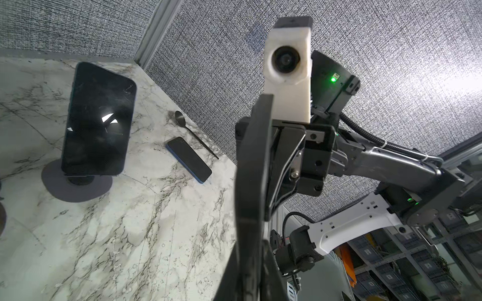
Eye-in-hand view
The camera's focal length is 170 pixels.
### What's the span of the black phone @ (103,97) along its longest direction?
Roughly 14.4 cm

### Can you tell how far the black phone @ (103,97) is from the camera?
Roughly 24.2 cm

